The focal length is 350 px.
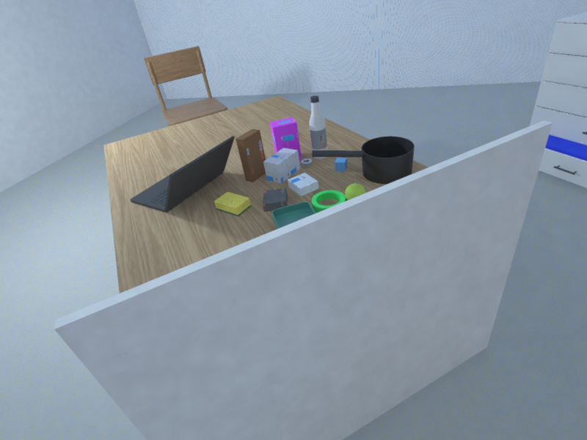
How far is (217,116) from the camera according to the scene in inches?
78.81

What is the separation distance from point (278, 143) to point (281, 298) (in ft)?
2.595

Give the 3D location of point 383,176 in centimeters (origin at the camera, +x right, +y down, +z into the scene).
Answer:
(29.1, -14.1, 114.2)

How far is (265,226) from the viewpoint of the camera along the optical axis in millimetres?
1057

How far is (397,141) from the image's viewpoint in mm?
1226

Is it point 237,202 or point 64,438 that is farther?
point 64,438

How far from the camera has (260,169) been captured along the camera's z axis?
4.298ft

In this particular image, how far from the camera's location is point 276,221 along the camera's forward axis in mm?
1065

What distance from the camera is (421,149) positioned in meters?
2.645

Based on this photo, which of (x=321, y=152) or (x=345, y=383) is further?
(x=321, y=152)

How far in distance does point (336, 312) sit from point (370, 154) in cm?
67.1

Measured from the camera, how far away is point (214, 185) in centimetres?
131.4

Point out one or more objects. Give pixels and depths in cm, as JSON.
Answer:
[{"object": "sponge", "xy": [232, 204], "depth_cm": 112.0}, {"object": "box", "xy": [282, 165], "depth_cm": 123.3}, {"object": "block", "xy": [340, 164], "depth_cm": 125.4}]

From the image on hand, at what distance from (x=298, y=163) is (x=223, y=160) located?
0.278 m

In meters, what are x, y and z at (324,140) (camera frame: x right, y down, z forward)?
(0.119, -0.303, 1.340)

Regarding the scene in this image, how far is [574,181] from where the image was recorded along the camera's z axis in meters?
2.007

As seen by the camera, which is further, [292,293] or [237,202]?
[237,202]

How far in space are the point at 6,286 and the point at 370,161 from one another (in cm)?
212.9
